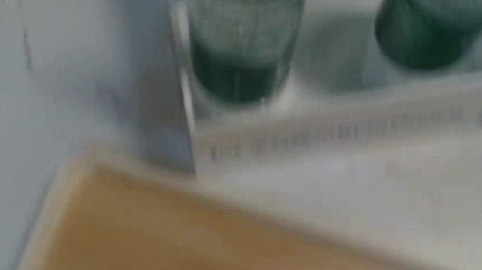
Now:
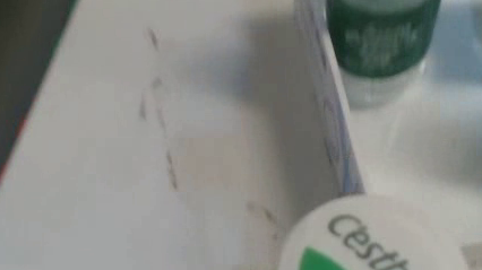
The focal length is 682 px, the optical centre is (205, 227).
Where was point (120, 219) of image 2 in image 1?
out of view
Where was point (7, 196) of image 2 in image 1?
out of view
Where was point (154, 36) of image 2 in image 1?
out of view
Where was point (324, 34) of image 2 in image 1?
out of view
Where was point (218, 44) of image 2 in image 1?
out of view
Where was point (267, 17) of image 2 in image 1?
out of view
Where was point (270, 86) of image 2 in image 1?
out of view
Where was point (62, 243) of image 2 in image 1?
out of view
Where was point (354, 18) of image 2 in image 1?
out of view
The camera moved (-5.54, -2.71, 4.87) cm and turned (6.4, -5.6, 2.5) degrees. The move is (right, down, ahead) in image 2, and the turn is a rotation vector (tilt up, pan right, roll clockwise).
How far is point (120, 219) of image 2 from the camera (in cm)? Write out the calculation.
Match in image 1: out of view, so can't triangulate
Depth by eye ≈ 41.9 cm
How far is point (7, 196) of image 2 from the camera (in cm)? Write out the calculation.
Match in image 1: out of view, so can't triangulate
Depth by eye ≈ 43.4 cm
